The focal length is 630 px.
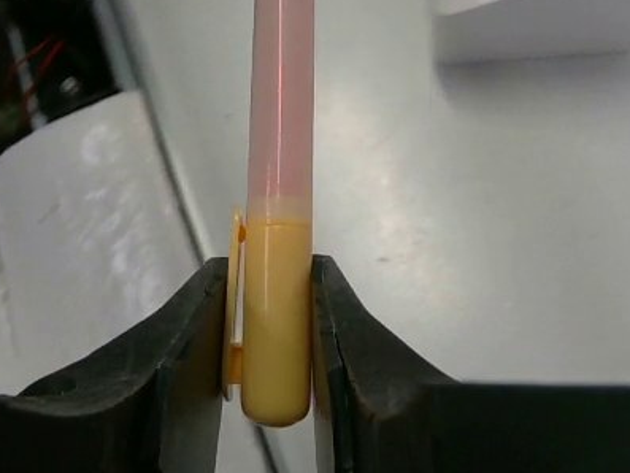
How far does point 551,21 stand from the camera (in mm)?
394

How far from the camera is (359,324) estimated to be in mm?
98

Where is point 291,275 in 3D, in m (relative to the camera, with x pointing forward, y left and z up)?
(0.125, 0.005, -0.008)

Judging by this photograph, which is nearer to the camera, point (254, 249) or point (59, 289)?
point (254, 249)

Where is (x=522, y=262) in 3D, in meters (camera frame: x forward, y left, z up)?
(0.417, -0.137, -0.017)

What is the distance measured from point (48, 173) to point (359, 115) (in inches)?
9.67

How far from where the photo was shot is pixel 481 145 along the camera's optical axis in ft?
1.443

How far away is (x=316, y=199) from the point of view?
1.467 feet

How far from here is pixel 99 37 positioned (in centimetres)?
49.8

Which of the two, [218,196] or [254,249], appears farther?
[218,196]

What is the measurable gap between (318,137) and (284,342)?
378mm

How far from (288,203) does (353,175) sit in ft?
1.057

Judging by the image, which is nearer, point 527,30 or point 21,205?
point 527,30

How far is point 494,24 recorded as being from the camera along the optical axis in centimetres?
39.7

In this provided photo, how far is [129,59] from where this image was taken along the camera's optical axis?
492 mm

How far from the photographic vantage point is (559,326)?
404mm

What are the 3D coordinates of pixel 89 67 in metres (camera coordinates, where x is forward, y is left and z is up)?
(0.490, 0.183, 0.137)

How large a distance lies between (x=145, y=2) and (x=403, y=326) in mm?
340

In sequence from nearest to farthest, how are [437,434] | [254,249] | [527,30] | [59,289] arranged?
[437,434], [254,249], [527,30], [59,289]

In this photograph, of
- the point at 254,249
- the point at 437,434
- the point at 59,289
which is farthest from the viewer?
the point at 59,289

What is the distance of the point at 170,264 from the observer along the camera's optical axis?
0.444 m

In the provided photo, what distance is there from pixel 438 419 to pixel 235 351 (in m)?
0.057

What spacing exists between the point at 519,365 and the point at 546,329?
2.9 cm
